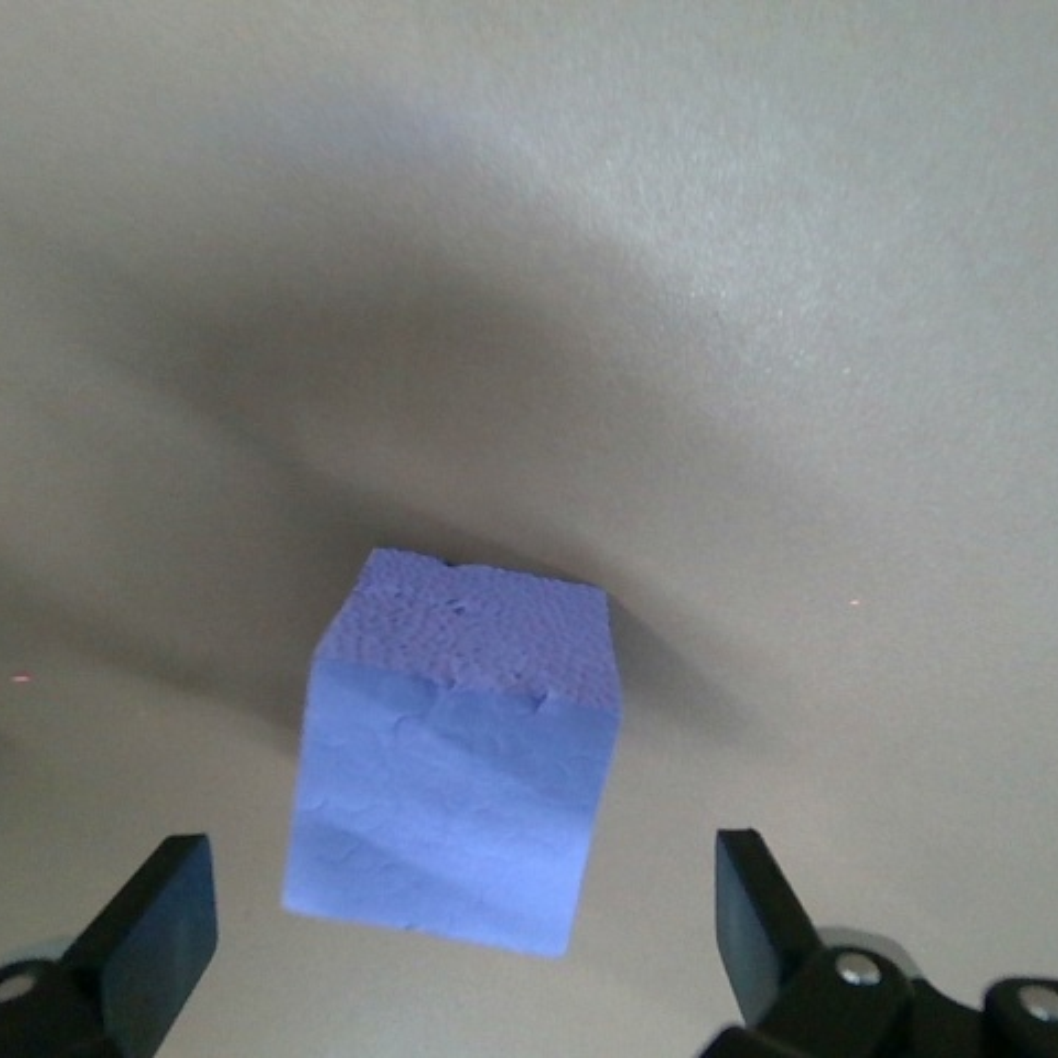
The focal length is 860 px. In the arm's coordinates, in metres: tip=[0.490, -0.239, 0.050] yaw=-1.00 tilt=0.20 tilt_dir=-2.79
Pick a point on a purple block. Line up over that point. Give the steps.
Purple block: at (457, 752)
Going straight down, the gripper lands at: (467, 842)
Gap right in the image ~ -0.001 m
Gap up in the image ~ 0.022 m
Image right, in the arm's axes = (cos(yaw), sin(yaw)) = (cos(-1.00), sin(-1.00)) = (0.540, -0.841)
Image up, in the arm's axes = (-sin(yaw), cos(yaw)) = (0.841, 0.540)
Move = gap right * image right + gap up * image up = -0.001 * (0.540, -0.841) + 0.022 * (0.841, 0.540) = (0.018, 0.013) m
New position = tip + move = (0.490, -0.239) + (0.018, 0.013) = (0.508, -0.226) m
Length of the move = sqrt(0.018**2 + 0.013**2) = 0.022 m
Already lined up (within 0.02 m)? 0.022 >= 0.02, so no
